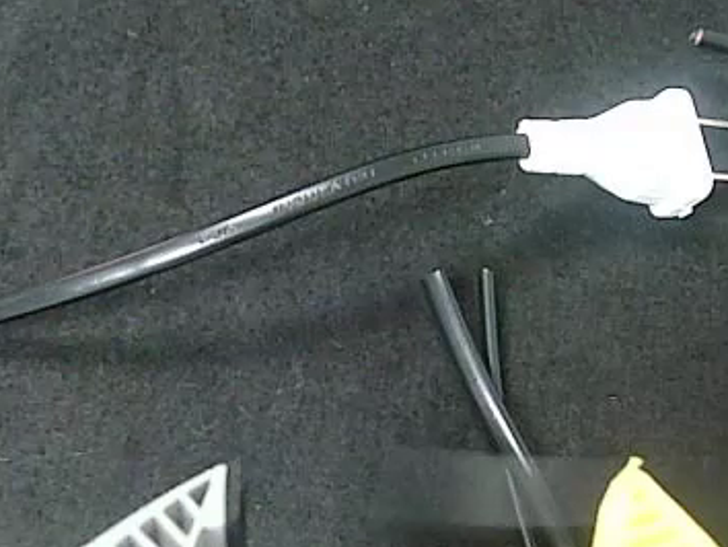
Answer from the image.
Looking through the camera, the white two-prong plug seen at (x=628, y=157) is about 18.7cm away.
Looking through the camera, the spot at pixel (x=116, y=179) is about 19.3cm away.
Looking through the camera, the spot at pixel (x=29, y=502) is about 16.9cm away.
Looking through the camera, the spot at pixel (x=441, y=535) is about 17.3cm away.
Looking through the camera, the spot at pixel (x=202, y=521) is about 11.2cm away.
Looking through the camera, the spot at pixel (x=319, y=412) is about 17.9cm away.
